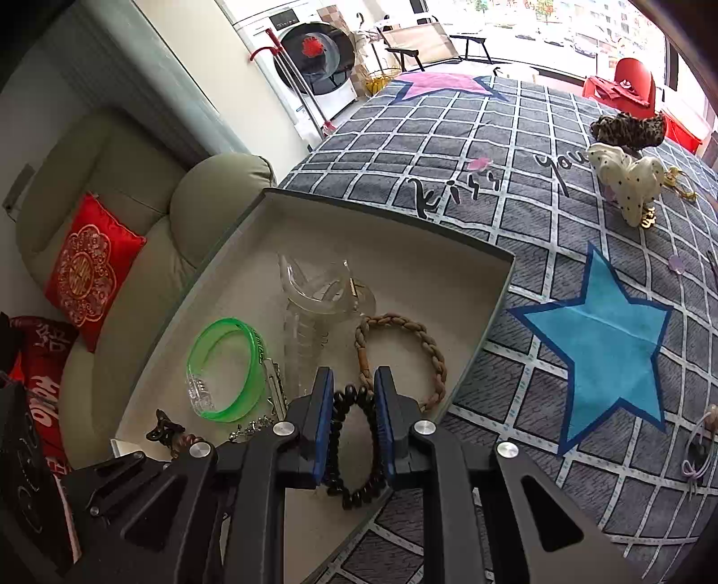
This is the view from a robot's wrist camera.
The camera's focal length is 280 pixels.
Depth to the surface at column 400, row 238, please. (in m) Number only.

0.161

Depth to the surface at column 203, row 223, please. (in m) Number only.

0.446

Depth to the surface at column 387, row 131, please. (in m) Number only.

0.264

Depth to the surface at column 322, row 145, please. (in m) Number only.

0.292

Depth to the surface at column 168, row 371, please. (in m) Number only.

0.205

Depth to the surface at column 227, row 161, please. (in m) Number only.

0.478

